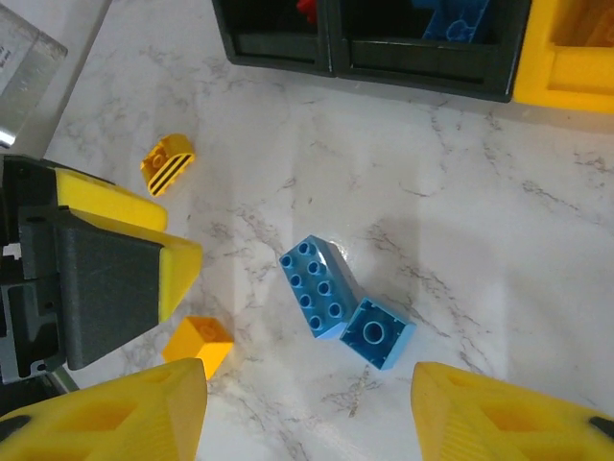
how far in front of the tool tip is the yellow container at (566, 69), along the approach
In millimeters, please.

Still 129 millimeters.

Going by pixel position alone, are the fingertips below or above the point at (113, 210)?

In the photo, the fingertips are below the point at (113, 210).

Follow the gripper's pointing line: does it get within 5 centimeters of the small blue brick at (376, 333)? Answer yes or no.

No

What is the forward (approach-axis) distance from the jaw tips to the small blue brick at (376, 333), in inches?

4.3 inches ahead.

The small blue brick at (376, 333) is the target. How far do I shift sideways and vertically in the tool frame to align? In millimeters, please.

The sideways and vertical offset from the gripper's axis to the small blue brick at (376, 333) is 39 millimeters to the right and 75 millimeters down.

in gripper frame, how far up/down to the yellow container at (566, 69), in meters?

In the end effector's frame, the vertical correction needed to align with the yellow container at (566, 69) is 0.068 meters up.

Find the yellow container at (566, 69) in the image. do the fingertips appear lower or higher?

In the image, the fingertips appear lower than the yellow container at (566, 69).

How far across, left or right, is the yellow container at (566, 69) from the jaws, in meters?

Roughly 0.124 meters to the right for the yellow container at (566, 69).

